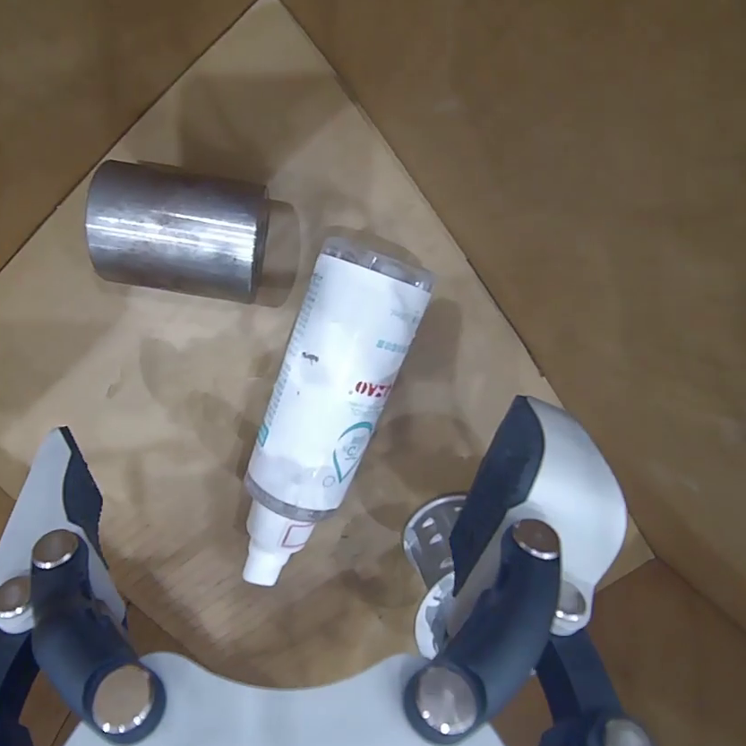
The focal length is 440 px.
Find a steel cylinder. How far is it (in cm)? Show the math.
Location: (176, 239)
Endpoints: (165, 289), (184, 171)
Size in the image = sqrt((184 - 165)^2 + (289 - 171)^2) = 120 px
Real size: about 3.7 cm
Distance from the camera = focal length * real size / size in the image = 440 * 3.7 / 120 = 13.6 cm
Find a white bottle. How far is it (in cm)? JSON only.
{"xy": [340, 380], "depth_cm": 13.8}
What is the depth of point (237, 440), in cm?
18.6
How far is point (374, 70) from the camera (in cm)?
11.5
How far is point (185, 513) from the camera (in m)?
0.20
